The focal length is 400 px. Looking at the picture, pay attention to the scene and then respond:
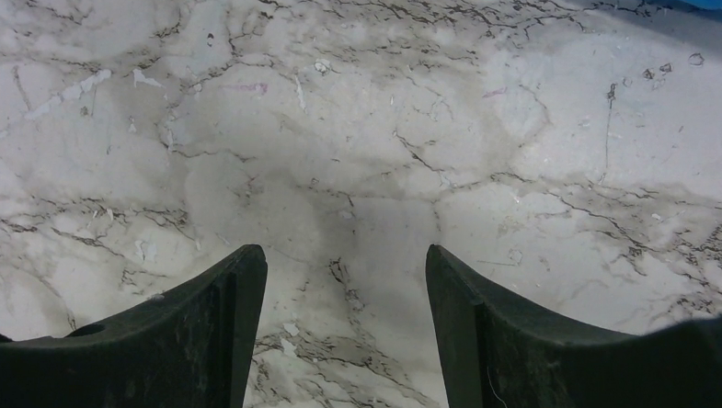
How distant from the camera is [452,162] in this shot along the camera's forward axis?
18.9cm

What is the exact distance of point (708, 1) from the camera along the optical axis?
147mm

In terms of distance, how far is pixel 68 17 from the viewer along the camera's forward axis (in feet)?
0.70

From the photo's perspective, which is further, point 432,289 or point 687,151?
point 687,151

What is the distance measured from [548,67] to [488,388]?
153 millimetres

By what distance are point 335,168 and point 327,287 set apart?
0.06 m

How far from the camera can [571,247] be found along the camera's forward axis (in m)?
0.18

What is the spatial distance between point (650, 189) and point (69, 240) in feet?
0.99

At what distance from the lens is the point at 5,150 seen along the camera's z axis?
22.6 centimetres

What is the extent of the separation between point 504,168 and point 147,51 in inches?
7.56

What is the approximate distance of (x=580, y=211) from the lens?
0.18 metres

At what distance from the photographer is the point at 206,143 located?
0.21 m

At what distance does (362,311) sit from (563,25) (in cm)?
16.3

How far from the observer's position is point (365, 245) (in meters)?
0.20

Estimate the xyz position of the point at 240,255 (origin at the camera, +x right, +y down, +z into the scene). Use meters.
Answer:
(-0.039, 0.017, 0.129)

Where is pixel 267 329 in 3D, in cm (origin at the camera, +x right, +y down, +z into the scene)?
(-5.0, 6.6, 21.0)

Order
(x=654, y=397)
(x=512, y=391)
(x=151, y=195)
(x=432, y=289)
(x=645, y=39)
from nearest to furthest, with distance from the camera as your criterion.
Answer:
(x=654, y=397) < (x=512, y=391) < (x=432, y=289) < (x=645, y=39) < (x=151, y=195)

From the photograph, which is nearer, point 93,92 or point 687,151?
point 687,151

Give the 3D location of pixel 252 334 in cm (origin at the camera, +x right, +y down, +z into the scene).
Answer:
(-3.6, 4.3, 13.2)

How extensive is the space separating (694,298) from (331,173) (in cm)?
17.5

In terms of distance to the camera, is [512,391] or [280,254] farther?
[280,254]

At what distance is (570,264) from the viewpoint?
0.18 m

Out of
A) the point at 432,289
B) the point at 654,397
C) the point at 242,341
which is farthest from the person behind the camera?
the point at 432,289
